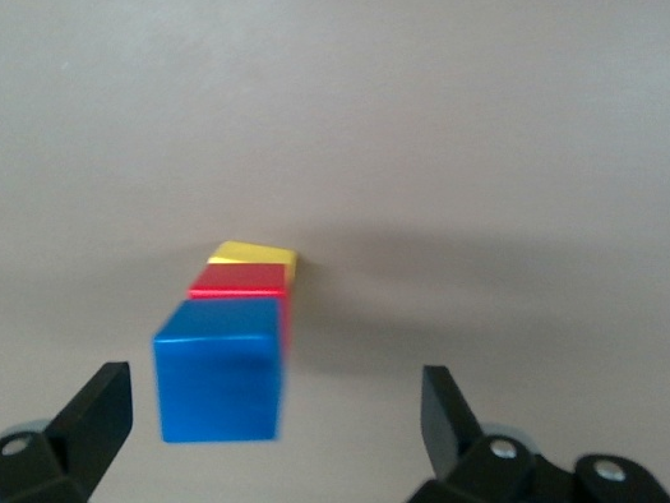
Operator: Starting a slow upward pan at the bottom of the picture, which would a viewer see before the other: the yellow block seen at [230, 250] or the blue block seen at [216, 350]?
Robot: the blue block
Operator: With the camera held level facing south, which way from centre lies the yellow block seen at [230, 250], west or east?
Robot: east
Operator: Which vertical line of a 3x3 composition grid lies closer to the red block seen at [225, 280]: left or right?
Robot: left
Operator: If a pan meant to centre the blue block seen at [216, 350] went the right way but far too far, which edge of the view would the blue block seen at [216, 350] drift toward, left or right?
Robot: right
